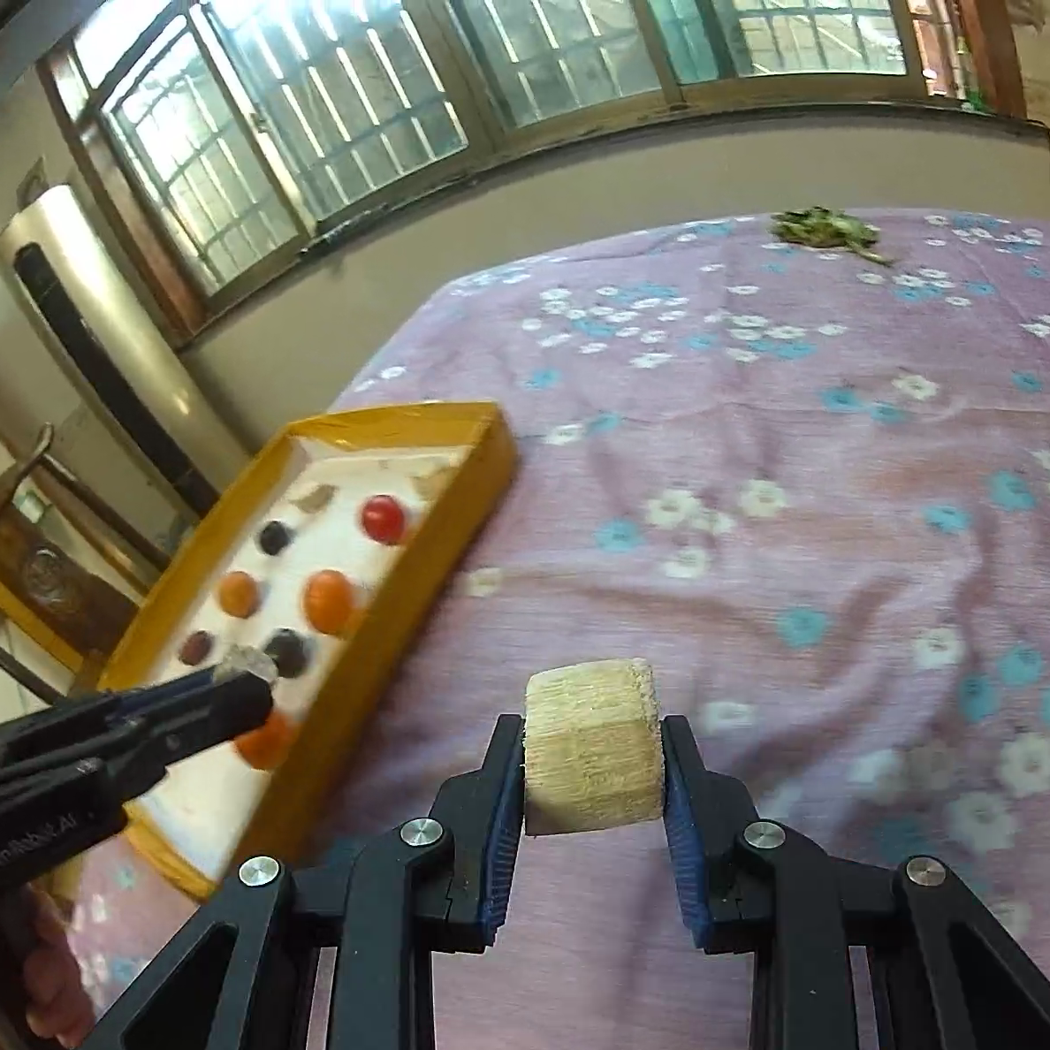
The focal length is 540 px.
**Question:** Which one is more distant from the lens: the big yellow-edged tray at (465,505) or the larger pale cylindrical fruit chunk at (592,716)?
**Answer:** big yellow-edged tray

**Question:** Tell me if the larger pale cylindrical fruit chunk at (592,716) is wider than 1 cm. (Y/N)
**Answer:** Y.

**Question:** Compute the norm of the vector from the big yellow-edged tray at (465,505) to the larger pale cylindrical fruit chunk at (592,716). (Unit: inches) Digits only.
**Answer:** 8.2

